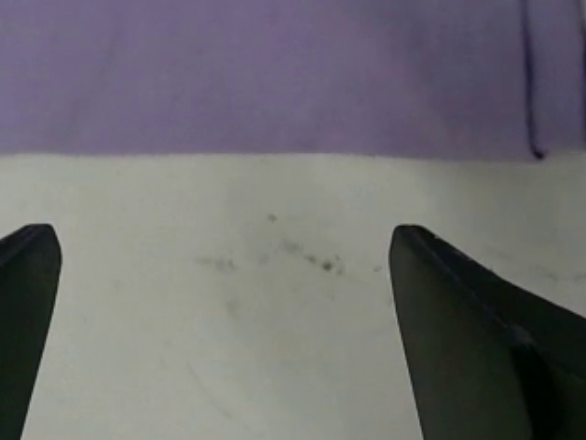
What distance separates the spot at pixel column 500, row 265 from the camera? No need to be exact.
9 inches

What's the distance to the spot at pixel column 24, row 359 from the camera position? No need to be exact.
5 inches

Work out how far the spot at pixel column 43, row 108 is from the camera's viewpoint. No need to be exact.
11 inches

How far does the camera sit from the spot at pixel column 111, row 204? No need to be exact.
12 inches

